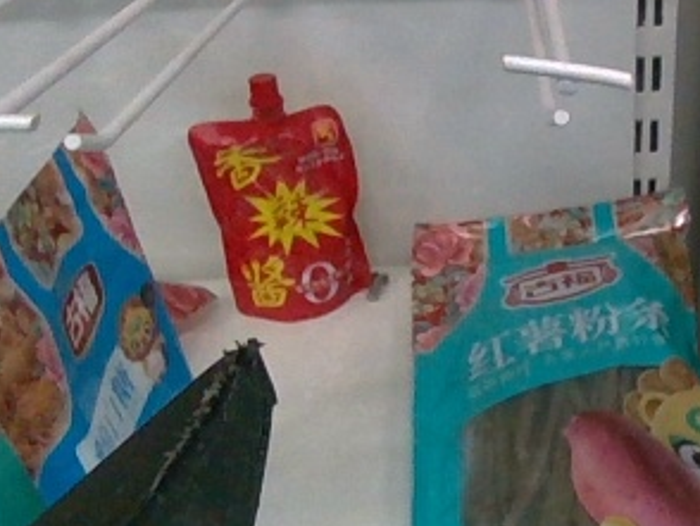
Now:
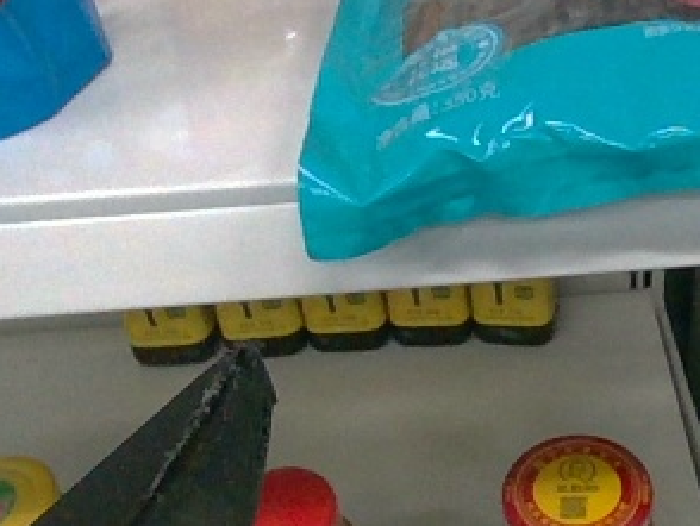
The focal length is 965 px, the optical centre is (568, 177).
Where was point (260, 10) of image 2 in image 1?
[345, 448]
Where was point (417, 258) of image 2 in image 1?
out of view
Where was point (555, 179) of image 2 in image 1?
out of view
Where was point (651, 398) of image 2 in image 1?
out of view
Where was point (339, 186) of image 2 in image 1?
out of view
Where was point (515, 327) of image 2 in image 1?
out of view
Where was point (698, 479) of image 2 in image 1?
out of view
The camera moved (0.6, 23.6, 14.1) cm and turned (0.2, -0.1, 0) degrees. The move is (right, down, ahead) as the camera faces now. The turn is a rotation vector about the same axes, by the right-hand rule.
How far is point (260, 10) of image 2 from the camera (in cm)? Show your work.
In image 1: (345, 448)
Lens distortion: small
Without the rotation = (345, 448) rotated by (-0.2, 0.1, 0) degrees = (347, 452)
Parallax in y = 452 - 10 = 442 px
Pixels from centre = 452 - 177 = 275 px
Depth = (focal length * move down - pixels from centre * move ahead) / parallax = (965 * 23.6 - 275 * 14.1) / 442 = (22774 - 3877.5) / 442 = 18896.5 / 442 = 42.8 cm
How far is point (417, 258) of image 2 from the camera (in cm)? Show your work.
In image 1: out of view, so can't triangulate
Depth: about 28.2 cm
